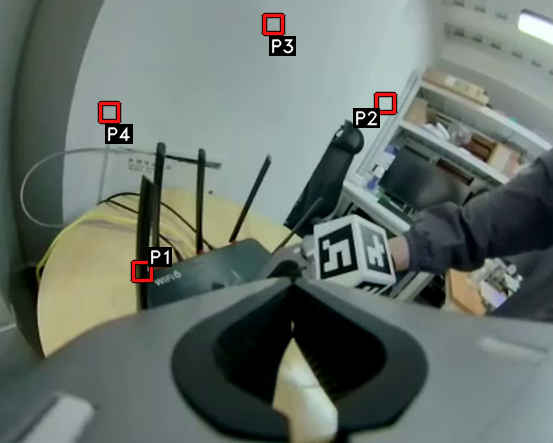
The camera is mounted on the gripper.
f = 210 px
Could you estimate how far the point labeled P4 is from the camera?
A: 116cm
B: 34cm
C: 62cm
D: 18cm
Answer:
B
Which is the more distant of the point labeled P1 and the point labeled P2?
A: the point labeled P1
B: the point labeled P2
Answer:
B
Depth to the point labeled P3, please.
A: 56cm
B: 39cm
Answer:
B
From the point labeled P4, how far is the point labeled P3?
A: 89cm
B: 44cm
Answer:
B
